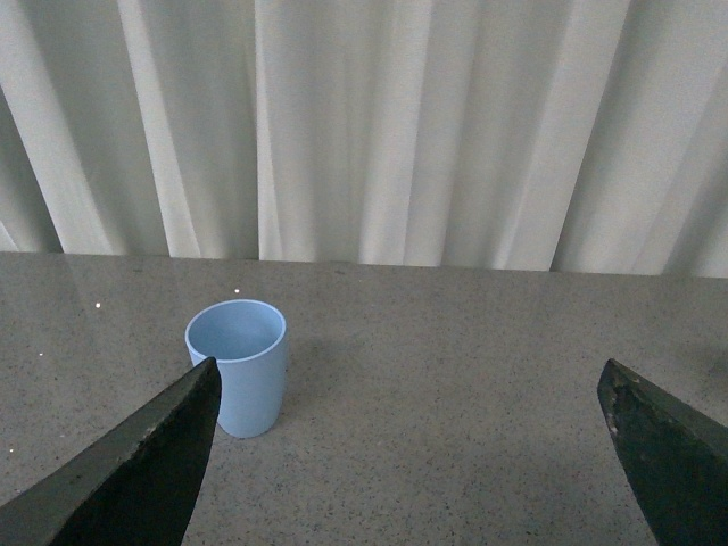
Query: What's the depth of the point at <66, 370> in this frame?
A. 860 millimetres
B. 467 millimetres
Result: B.
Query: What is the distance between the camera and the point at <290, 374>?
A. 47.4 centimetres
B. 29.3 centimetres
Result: A.
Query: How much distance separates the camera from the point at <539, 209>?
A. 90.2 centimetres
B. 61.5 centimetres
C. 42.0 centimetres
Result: B.
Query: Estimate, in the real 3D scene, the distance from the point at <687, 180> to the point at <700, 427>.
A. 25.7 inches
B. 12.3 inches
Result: A.
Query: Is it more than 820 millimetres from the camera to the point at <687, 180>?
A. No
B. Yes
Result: A.
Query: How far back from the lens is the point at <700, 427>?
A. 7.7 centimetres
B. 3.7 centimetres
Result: A.
